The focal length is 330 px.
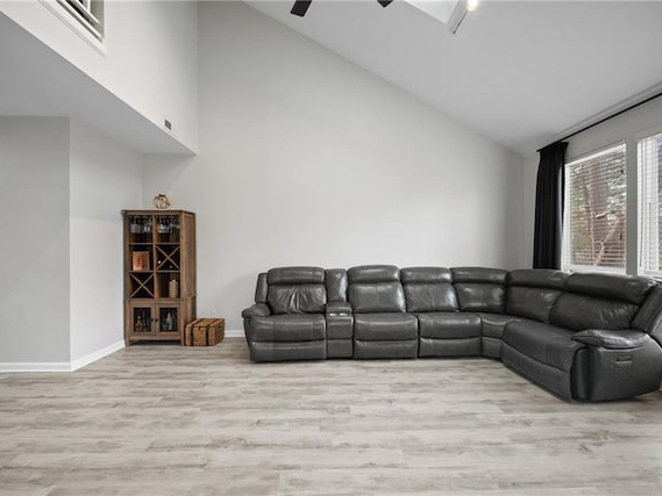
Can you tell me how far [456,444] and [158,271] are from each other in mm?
3940

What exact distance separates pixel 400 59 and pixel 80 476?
4907 mm

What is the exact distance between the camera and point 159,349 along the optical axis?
4183 mm

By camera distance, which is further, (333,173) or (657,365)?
(333,173)

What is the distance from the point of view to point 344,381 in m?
3.15

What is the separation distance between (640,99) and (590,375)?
8.65ft

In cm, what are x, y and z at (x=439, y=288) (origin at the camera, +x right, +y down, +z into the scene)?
(147, 55, 445)

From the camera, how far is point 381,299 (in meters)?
4.32

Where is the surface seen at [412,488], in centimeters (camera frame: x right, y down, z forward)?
(43, 128, 174)

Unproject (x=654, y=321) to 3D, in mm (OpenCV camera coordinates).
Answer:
(2663, 604, 2710)

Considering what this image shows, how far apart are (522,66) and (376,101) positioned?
6.49 ft

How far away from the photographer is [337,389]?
9.72 ft

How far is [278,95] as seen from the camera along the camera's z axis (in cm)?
478

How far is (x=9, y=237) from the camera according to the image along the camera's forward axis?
3.36 metres

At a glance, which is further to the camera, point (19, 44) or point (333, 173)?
point (333, 173)

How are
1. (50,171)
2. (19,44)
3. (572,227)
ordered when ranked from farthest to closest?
1. (572,227)
2. (50,171)
3. (19,44)

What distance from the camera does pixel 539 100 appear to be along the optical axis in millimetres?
3762

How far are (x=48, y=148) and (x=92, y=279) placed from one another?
57.1 inches

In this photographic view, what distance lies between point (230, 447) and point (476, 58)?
4.24 m

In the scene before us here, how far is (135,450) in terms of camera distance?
2.07 metres

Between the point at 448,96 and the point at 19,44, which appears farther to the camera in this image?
the point at 448,96

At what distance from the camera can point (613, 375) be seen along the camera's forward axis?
2.62m

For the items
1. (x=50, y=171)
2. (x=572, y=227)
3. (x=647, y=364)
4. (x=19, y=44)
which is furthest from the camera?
(x=572, y=227)
